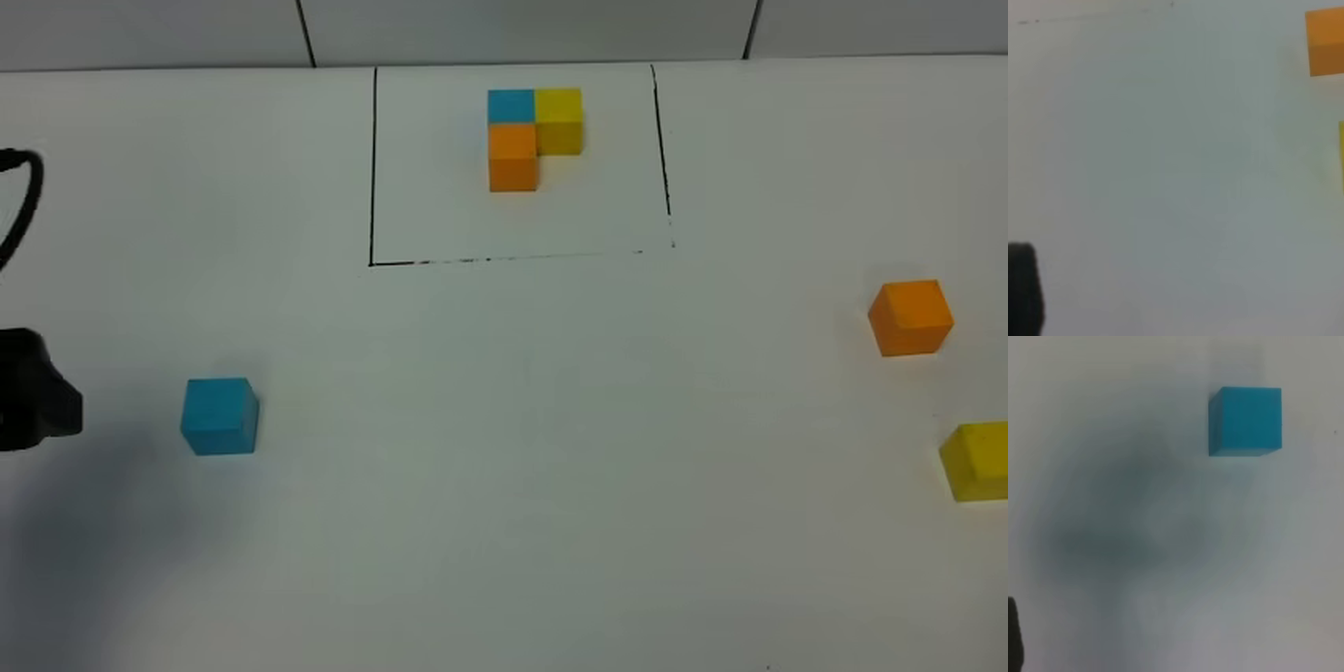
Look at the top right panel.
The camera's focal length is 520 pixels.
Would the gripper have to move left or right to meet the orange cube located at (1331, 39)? right
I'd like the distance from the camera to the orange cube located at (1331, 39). 42.9cm
